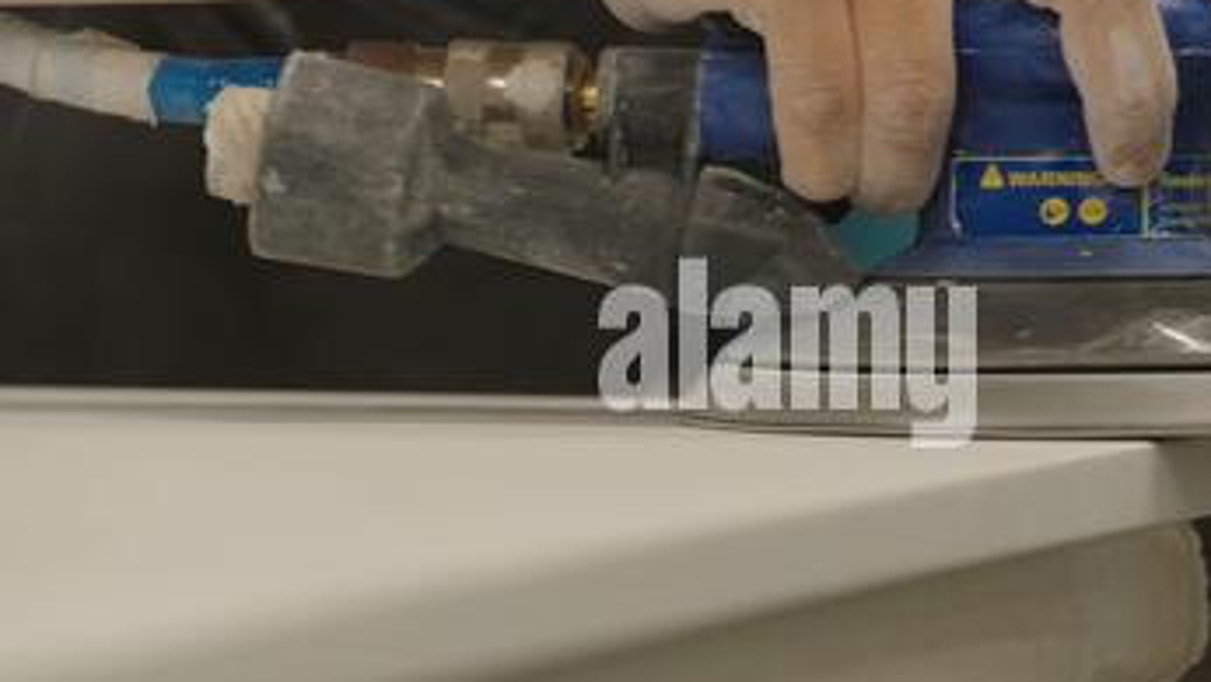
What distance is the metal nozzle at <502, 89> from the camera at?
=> 62.8 cm
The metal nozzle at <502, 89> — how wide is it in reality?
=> 2.0 cm
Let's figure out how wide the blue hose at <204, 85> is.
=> 1.2 cm
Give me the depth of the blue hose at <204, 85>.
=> 64.7 cm
